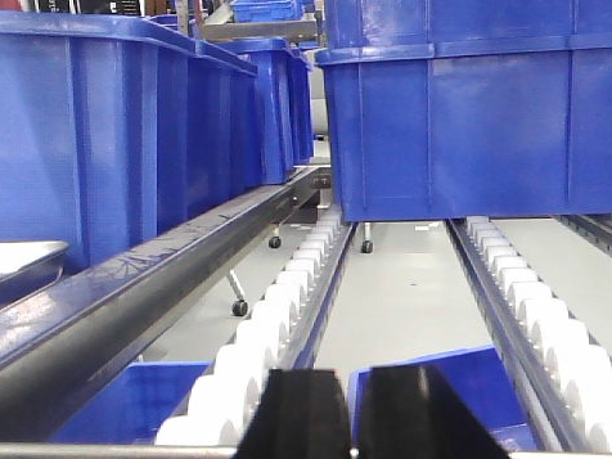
1. Can you tell if the spot at pixel (556, 329) is more than 60cm away from the camera?
Nope.
2. Looking at this photo, what's the depth of the spot at pixel (536, 130)? Answer in a sentence.
By my estimate, the spot at pixel (536, 130) is 60.8cm from the camera.
3. Depth to the spot at pixel (426, 90), please. Answer in a sentence.
The z-distance from the camera to the spot at pixel (426, 90) is 61.6cm.
4. Camera distance of the spot at pixel (131, 307)? Answer in a sentence.
Looking through the camera, the spot at pixel (131, 307) is about 36.2cm away.
5. Camera distance of the spot at pixel (583, 206)? Answer in a sentence.
The camera is separated from the spot at pixel (583, 206) by 61.2cm.
6. Please verify whether the lens is less than 40cm from the spot at pixel (55, 334).
Yep.
